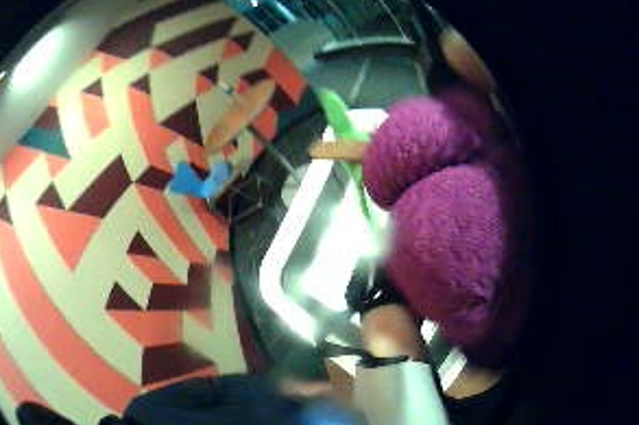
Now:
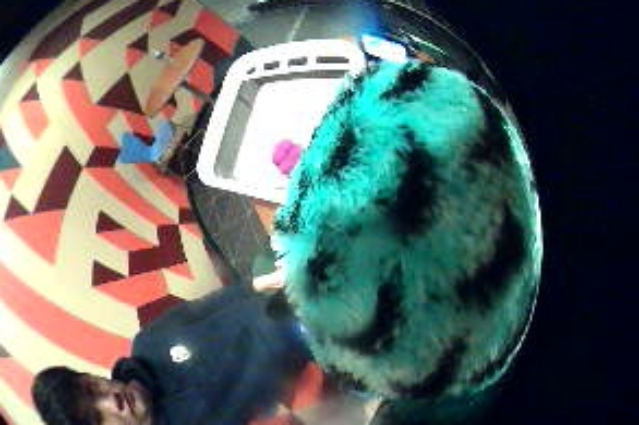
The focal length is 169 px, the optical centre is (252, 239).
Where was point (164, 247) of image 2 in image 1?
[191, 287]
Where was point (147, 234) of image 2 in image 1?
[177, 269]
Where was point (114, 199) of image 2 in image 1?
[154, 223]
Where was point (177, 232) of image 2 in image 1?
[209, 274]
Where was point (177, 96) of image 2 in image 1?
[240, 138]
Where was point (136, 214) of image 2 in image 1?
[172, 245]
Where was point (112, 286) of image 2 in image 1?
[125, 315]
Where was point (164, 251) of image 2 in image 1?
[190, 292]
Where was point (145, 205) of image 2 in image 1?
[183, 239]
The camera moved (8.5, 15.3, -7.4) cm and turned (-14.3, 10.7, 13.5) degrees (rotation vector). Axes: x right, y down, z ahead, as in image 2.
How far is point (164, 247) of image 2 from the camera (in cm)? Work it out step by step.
Match in image 1: (191, 287)
Lens distortion: too large to triangulate
Estimated depth: about 141.8 cm
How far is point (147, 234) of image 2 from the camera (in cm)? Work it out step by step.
Match in image 1: (177, 269)
Lens distortion: too large to triangulate
Estimated depth: about 136.4 cm
